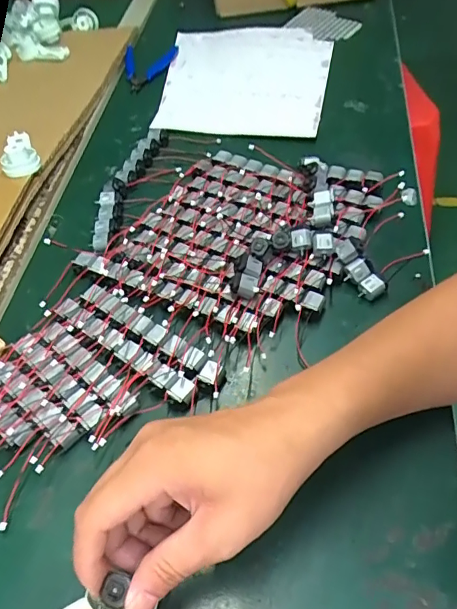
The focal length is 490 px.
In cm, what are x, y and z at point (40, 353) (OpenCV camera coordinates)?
(-15.8, 4.1, 41.3)

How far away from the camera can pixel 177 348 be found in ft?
1.340

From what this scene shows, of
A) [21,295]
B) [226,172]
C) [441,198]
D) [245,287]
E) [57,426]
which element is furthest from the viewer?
[441,198]

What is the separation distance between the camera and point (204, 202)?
517mm

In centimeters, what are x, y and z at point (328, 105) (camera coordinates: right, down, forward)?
(12.3, -24.6, 60.7)

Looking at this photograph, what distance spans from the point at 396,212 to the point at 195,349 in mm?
234

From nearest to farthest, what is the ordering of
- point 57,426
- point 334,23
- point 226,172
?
1. point 57,426
2. point 226,172
3. point 334,23

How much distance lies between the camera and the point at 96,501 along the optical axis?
254 mm

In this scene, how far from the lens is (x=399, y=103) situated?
69.9 centimetres

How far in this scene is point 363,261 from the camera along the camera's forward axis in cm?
43.9

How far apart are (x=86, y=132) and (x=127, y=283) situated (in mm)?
270

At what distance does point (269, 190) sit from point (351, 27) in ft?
1.268

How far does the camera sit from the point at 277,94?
2.076 feet

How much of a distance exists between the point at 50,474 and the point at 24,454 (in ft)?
0.080

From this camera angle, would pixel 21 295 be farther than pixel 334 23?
No

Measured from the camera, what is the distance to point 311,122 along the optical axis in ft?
2.005

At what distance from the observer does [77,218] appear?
1.772ft

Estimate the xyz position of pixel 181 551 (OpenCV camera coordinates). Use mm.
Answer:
(-25, 128, 254)

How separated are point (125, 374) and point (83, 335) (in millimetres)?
56

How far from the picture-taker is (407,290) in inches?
18.09

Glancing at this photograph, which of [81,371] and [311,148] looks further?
[311,148]

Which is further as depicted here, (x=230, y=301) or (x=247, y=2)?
(x=247, y=2)

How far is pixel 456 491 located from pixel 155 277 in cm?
29.3
